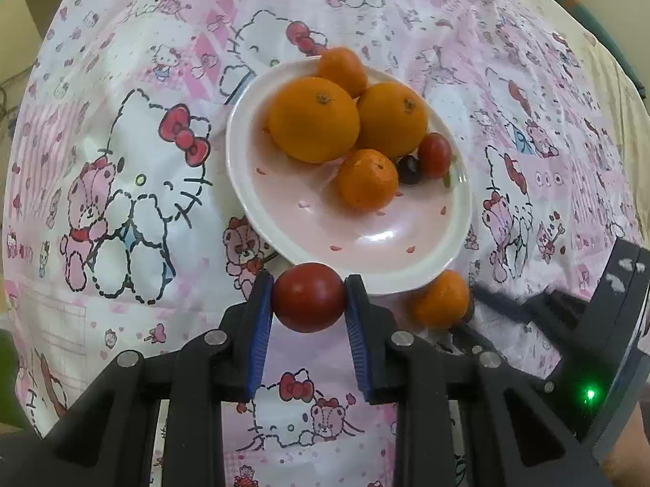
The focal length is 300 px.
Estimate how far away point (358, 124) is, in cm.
19.9
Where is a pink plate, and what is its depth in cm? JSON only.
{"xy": [353, 230], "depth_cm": 21.0}
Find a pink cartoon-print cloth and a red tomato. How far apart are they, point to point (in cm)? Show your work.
Pink cartoon-print cloth: at (123, 149), depth ≈ 15.8 cm
Red tomato: at (308, 296), depth ≈ 10.8 cm
Offset in the image plane ≈ 13.6 cm
Depth offset = 15.8 - 10.8 = 5.0 cm
Total distance = √(offset in the image plane² + depth offset²) = √(13.6² + 5.0²) = 14.5 cm
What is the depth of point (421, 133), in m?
0.214
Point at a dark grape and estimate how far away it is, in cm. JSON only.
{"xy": [410, 170], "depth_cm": 22.6}
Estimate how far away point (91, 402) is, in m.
0.045
